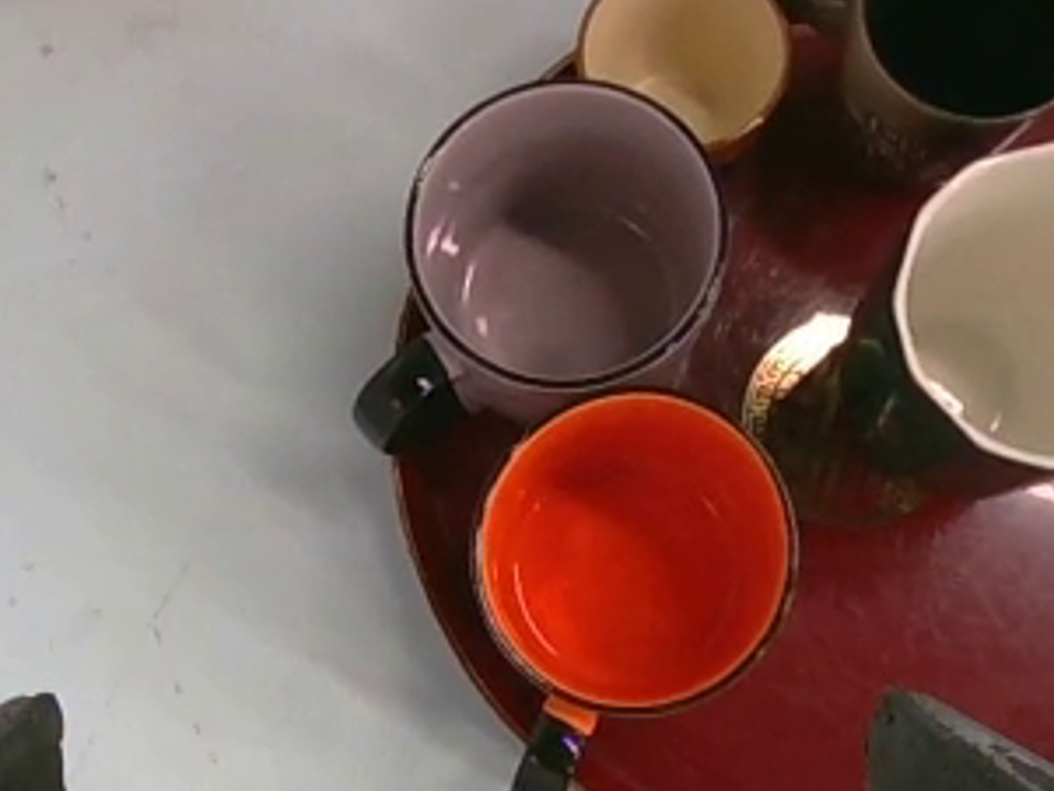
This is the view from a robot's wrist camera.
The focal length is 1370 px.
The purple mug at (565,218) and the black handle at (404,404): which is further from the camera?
As for the purple mug at (565,218) and the black handle at (404,404), the farther away is the purple mug.
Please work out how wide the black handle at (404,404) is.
From the image, the width of the black handle at (404,404) is estimated at 0.03 metres.
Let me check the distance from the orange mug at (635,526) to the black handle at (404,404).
The Euclidean distance from the orange mug at (635,526) to the black handle at (404,404) measures 0.10 metres.
